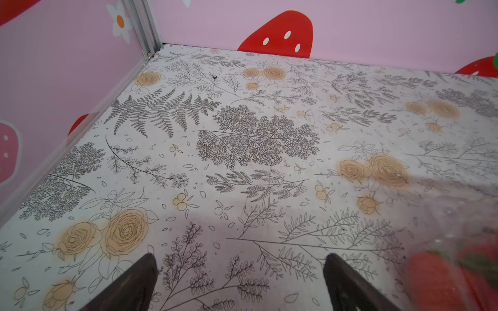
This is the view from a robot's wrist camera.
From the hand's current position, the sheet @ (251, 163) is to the right.
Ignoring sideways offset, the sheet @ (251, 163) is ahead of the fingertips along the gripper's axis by 130 mm.
